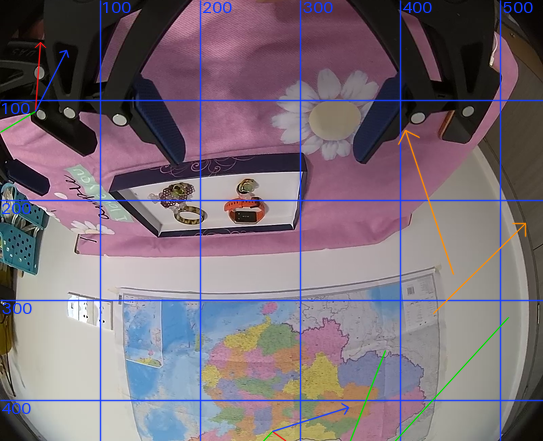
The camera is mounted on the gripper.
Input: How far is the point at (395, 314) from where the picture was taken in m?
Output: 0.437
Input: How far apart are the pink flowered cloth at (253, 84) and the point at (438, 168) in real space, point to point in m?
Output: 0.346
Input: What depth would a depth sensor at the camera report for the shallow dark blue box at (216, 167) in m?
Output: 0.255
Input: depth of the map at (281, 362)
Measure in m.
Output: 0.399
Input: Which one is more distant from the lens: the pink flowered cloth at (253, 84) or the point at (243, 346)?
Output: point at (243, 346)
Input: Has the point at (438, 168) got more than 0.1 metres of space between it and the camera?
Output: yes
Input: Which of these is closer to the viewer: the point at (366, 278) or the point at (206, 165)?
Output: point at (206, 165)
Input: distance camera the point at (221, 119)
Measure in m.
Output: 0.208
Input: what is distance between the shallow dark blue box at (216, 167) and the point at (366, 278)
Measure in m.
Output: 0.442
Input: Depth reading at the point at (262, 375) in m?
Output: 0.383
